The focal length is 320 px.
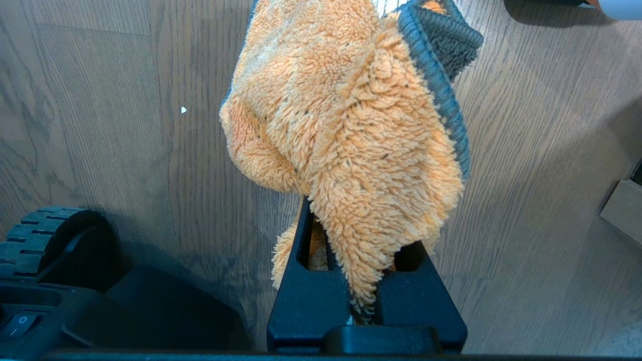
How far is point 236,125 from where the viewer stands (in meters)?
0.152

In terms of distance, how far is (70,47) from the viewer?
37.2cm

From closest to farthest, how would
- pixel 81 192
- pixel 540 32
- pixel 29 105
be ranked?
pixel 540 32 → pixel 29 105 → pixel 81 192

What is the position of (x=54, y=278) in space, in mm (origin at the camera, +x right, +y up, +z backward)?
(-295, -109, -357)

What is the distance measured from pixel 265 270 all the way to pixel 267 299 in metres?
0.060

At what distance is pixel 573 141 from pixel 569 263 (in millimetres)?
212

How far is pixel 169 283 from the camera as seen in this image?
1.507ft

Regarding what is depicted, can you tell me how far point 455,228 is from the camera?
0.473 meters

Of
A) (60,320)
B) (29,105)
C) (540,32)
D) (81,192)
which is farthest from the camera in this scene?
(81,192)

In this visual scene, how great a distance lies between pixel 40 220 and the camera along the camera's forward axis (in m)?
0.378

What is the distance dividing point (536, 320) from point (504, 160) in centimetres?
32.9

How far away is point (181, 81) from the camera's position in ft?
1.267

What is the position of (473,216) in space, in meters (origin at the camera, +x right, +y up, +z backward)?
(0.226, -0.052, -0.463)

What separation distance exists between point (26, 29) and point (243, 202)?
317 mm

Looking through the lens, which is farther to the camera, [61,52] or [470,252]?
[470,252]

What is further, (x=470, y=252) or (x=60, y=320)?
(x=470, y=252)

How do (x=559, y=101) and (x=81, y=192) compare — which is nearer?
(x=559, y=101)

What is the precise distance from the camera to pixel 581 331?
1.843 ft

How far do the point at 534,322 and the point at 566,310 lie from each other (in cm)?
5.6

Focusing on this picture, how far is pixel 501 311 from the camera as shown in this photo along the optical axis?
1.781 feet

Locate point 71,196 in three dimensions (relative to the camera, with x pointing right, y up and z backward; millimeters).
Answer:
(-351, -21, -453)

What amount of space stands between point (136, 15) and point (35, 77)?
154mm

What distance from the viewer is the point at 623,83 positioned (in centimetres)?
38.4
